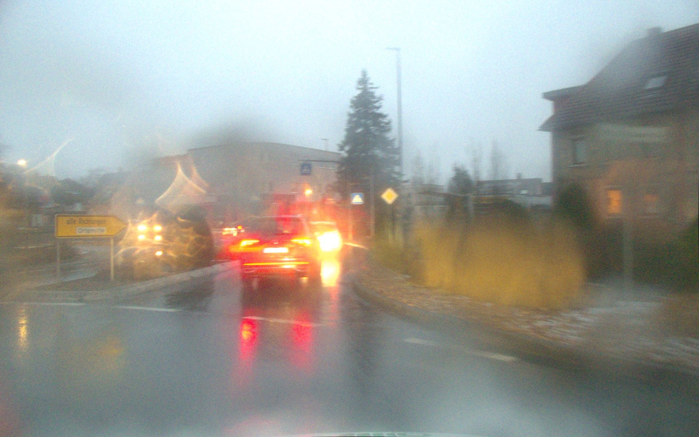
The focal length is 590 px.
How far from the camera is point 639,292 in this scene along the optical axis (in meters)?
11.5

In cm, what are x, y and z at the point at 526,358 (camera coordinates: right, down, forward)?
(202, 160, 690)

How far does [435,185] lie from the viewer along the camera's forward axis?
1133 inches

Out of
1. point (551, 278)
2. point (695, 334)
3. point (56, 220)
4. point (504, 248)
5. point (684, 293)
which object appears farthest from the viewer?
point (56, 220)

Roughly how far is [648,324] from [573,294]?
177 cm

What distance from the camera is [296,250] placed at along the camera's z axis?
1318 centimetres

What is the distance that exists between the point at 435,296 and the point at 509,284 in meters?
1.49

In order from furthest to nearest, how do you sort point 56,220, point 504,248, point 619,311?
1. point 56,220
2. point 504,248
3. point 619,311

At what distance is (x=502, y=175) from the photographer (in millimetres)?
22346

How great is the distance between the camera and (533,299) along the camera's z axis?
30.4ft

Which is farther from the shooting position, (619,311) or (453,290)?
(453,290)

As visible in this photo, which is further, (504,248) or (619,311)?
(504,248)

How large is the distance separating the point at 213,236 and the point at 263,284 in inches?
256

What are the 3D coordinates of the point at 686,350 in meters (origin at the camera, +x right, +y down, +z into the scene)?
(3.48, 1.35, 6.18)

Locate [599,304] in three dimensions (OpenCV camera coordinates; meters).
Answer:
(3.83, 1.34, 9.22)

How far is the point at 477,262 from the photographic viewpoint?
10.4m

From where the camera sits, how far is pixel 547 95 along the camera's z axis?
4175cm

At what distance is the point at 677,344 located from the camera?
637 centimetres

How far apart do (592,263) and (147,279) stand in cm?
1001

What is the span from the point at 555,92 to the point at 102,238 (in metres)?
35.6

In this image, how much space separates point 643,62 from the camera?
953 cm

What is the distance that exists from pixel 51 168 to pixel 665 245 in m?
12.7
